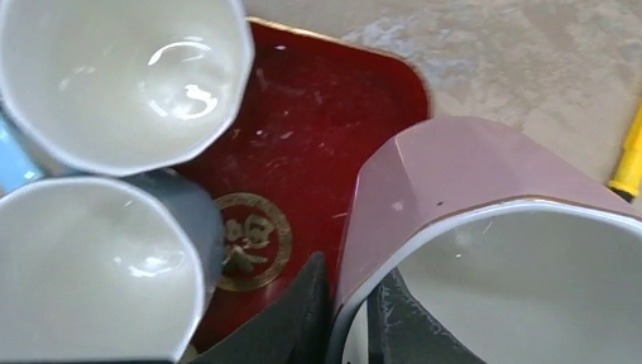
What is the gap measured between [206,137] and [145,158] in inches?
0.99

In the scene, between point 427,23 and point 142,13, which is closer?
point 142,13

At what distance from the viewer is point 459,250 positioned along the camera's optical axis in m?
0.188

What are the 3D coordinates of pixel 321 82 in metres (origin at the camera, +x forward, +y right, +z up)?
(0.303, 0.001, 0.055)

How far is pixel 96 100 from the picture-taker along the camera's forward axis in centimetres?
23.7

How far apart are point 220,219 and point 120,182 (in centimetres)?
9.7

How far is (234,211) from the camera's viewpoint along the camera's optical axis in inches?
12.18

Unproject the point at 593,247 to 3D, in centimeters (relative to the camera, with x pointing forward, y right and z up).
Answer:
(13.5, 7.1, -1.7)

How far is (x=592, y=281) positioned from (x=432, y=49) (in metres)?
0.197

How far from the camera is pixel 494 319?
169 millimetres

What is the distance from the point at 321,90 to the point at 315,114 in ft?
0.045

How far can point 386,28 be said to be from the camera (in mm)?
304

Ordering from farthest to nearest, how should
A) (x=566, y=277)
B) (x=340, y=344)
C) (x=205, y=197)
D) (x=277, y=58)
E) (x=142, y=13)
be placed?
(x=277, y=58) → (x=205, y=197) → (x=142, y=13) → (x=566, y=277) → (x=340, y=344)

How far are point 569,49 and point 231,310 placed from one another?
0.249 metres

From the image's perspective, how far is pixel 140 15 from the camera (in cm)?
23.1

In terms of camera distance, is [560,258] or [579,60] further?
[579,60]

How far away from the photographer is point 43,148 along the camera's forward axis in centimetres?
19.1

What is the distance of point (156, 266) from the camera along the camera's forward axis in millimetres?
298

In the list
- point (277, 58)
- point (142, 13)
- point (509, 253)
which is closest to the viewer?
point (509, 253)

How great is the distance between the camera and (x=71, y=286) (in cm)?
25.8

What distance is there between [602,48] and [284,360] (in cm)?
30.9

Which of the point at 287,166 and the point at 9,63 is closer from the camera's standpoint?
the point at 9,63

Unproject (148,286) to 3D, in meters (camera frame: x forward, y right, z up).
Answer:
(0.295, -0.088, -0.054)
